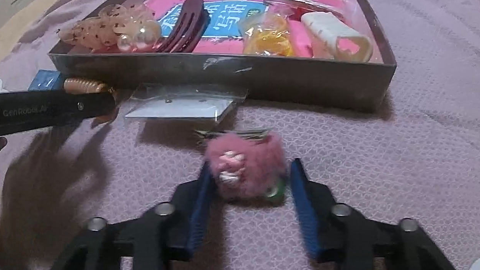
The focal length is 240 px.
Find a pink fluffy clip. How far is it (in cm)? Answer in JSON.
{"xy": [247, 168], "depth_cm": 10.3}
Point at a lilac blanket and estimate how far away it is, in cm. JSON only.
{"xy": [425, 142], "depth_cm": 12.4}
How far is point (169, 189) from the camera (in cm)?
11.9
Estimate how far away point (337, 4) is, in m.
0.27
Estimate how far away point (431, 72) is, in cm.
16.7
